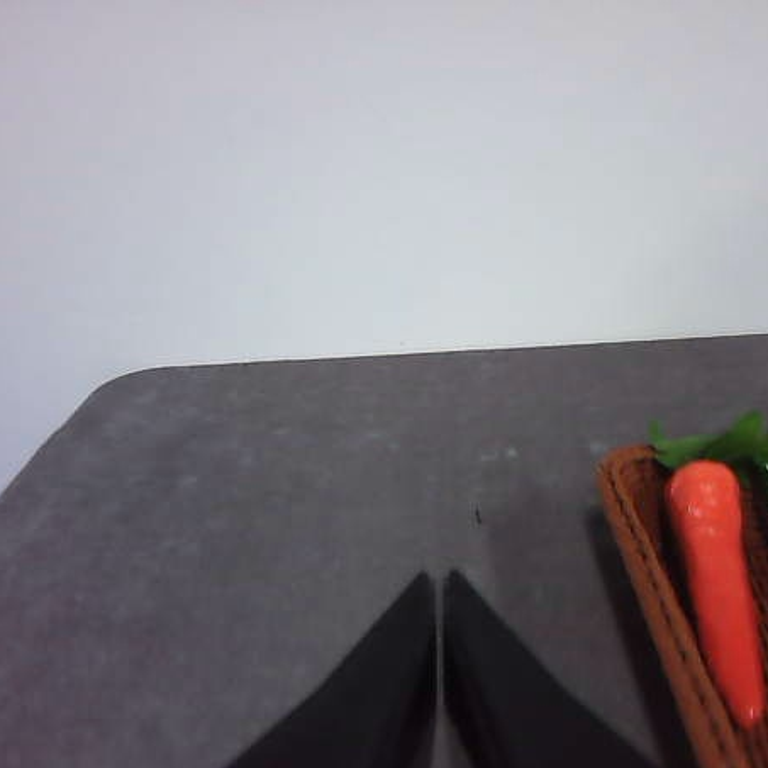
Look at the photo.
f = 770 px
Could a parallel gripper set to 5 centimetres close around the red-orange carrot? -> yes
